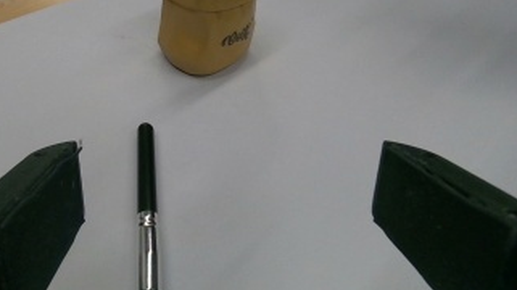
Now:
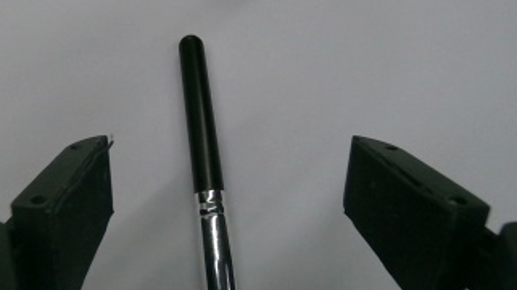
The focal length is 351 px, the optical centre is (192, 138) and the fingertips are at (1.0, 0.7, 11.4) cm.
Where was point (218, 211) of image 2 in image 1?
[151, 225]
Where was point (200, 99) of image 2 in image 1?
[147, 159]
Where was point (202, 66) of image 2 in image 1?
[150, 141]
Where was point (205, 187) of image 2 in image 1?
[144, 208]
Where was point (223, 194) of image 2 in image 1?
[156, 215]
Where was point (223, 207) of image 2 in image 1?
[155, 222]
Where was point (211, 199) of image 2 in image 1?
[148, 218]
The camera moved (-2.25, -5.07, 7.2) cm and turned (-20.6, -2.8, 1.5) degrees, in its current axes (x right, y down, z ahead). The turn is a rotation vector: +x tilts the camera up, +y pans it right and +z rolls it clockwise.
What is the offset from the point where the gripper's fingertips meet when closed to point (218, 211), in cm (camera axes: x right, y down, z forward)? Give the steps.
In image 1: (151, 225)
Lens distortion: small
Corrected for the turn = (151, 225) rotated by (20.6, 2.8, -1.5) degrees = (170, 98)
Parallax in y = 98 - 211 = -113 px
Pixels from centre = 98 - 138 = -40 px
Depth = (focal length * move down - pixels from centre * move ahead) / parallax = (351 * (-5.07) - (-40) * 7.2) / (-113) = (-1779.57 - (-288)) / (-113) = -1491.57 / (-113) = 13.2 cm
Right of the camera = (x - centre x) * depth / focal length = (218 - 192) * 13.2 / 351 = 1.0 cm
Down from the camera = (y - centre y) * depth / focal length = (211 - 138) * 13.2 / 351 = 2.7 cm
From the fingertips = (right, down, depth) - fingertips = (1.0, 2.7, 13.2) - (1.0, 0.7, 11.4) = (0.0, 2.0, 1.8) cm
If I closed now, would that point be between the fingertips? no
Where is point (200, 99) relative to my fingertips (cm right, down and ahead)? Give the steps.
In image 1: (147, 159)
Lens distortion: small
Corrected for the turn = (147, 159) rotated by (20.6, 2.8, -1.5) degrees = (162, 31)
Parallax in y = 31 - 99 = -68 px
Pixels from centre = 31 - 138 = -107 px
Depth = (focal length * move down - pixels from centre * move ahead) / parallax = (351 * (-5.07) - (-107) * 7.2) / (-68) = (-1779.57 - (-770.4)) / (-68) = -1009.17 / (-68) = 14.8 cm
Right of the camera = (x - centre x) * depth / focal length = (200 - 192) * 14.8 / 351 = 0.3 cm
Down from the camera = (y - centre y) * depth / focal length = (99 - 138) * 14.8 / 351 = -1.6 cm
From the fingertips = (right, down, depth) - fingertips = (0.3, -1.6, 14.8) - (1.0, 0.7, 11.4) = (-0.7, -2.3, 3.4) cm
If I closed now, would that point be between the fingertips? no
